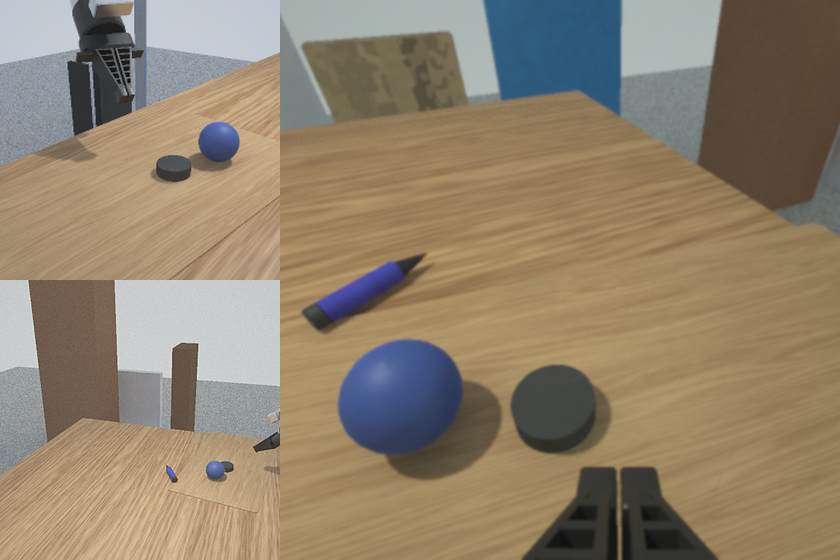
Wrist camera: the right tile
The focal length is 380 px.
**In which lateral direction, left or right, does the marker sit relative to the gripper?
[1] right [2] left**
[2] left

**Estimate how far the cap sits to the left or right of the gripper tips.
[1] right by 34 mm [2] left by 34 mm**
[2] left by 34 mm

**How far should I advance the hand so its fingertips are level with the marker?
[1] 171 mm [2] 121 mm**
[1] 171 mm

